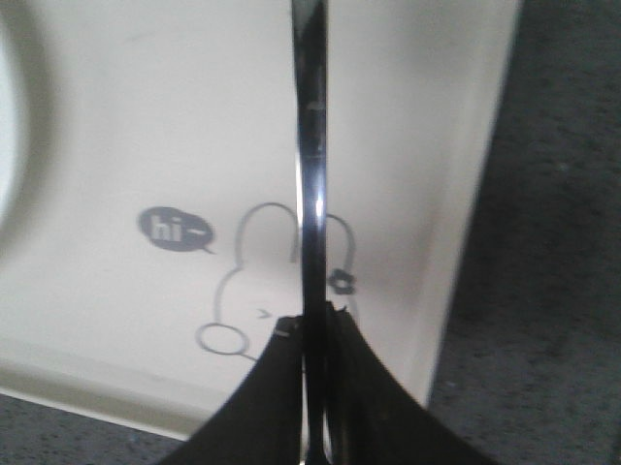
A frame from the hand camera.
Measure how far the surface at (590, 156) and the surface at (178, 414) are from each other.
approximately 7.9 in
Measure how far the surface at (493, 349) and the surface at (221, 162) are from each other.
approximately 5.4 in
Measure how far the surface at (80, 120) and the surface at (58, 418) are from each other.
approximately 5.2 in
Depth estimate for the surface at (178, 414), please.
approximately 8.3 in
